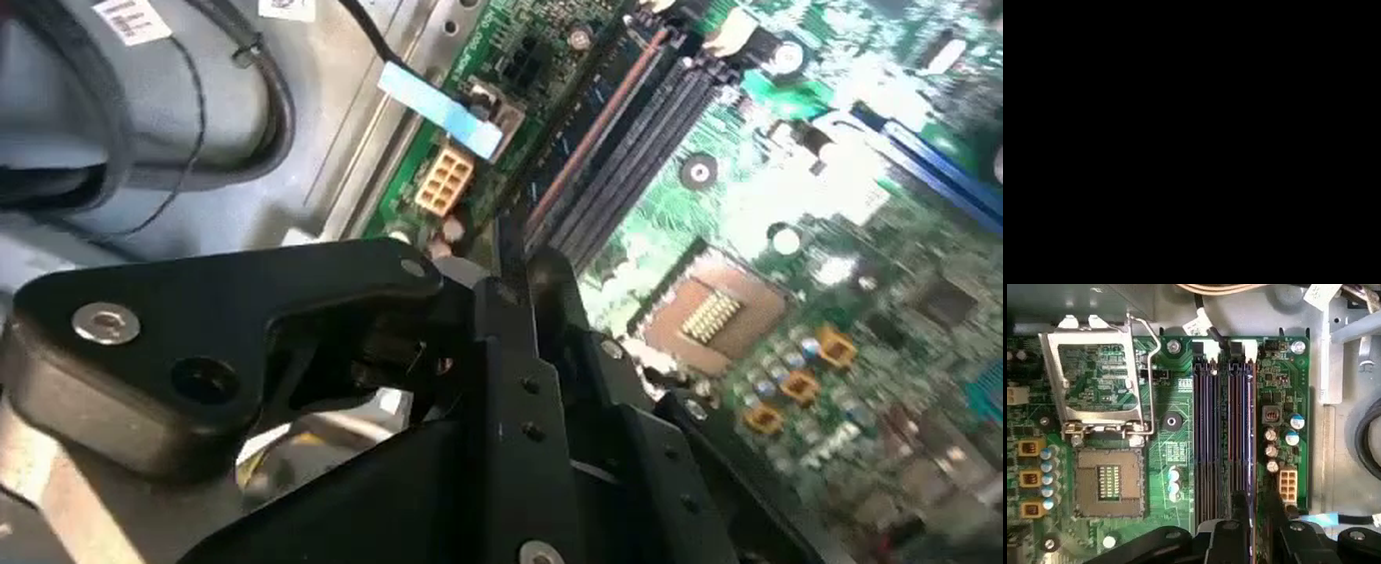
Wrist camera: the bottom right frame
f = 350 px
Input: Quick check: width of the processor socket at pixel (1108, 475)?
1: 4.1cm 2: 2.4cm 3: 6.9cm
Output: 1
